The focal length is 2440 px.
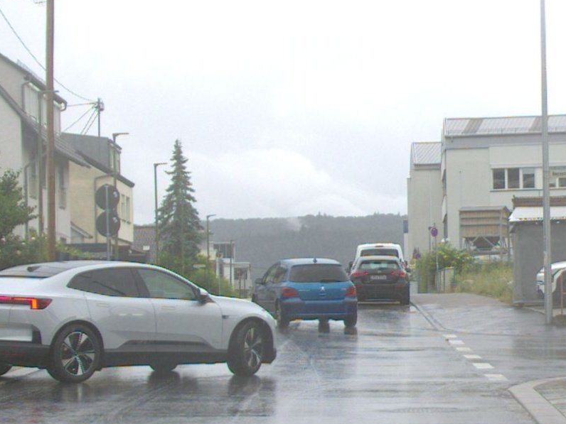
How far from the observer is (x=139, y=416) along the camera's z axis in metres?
31.6

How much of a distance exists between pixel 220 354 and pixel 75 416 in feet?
7.92

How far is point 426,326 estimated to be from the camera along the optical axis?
7041 cm

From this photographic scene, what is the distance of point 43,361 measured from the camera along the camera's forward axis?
3078 cm

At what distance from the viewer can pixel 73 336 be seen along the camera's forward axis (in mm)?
30855

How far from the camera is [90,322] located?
31.1m

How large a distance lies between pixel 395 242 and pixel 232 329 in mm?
44706

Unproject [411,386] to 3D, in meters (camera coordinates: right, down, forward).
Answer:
(3.71, 5.04, 70.46)

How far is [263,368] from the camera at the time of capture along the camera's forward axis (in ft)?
108

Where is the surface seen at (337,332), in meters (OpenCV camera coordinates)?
(1.17, 2.57, 52.23)

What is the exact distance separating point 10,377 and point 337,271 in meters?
21.8

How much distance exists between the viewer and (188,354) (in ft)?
105

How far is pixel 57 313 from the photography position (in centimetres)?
3071

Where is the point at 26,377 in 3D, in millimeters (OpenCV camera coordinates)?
(-3238, 2079, 30989)

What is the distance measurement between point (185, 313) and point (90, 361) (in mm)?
1625

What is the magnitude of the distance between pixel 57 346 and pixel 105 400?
3.46 ft

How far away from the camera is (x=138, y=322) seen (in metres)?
31.5
